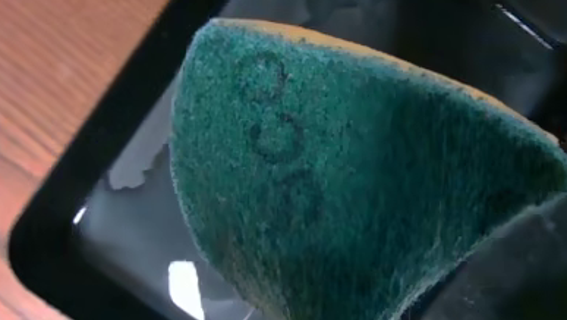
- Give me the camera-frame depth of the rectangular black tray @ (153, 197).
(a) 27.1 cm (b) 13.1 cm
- a
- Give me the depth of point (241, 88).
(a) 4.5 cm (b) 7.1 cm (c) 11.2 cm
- b
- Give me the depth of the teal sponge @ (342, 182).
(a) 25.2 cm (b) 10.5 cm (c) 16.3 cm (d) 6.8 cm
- d
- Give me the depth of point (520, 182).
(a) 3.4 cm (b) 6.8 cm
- b
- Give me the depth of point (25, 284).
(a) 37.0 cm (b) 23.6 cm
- b
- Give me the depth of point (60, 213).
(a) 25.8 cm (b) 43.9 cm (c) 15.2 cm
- a
